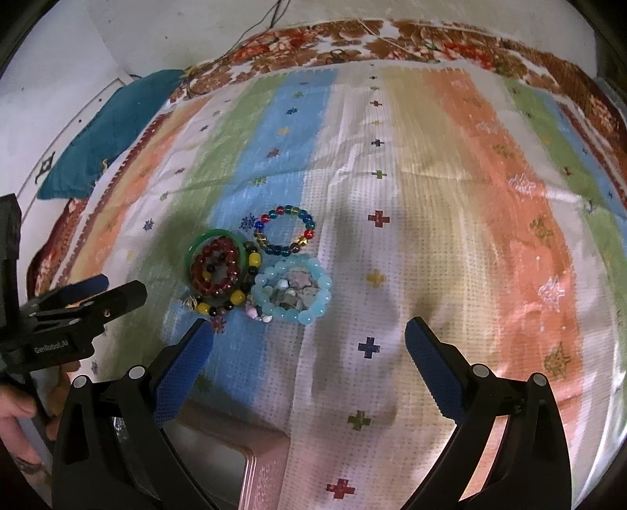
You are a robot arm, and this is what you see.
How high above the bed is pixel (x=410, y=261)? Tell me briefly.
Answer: Its height is 0 millimetres.
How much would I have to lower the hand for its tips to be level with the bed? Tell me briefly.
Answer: The drop is 59 millimetres.
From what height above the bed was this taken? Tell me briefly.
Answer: It's 187 millimetres up.
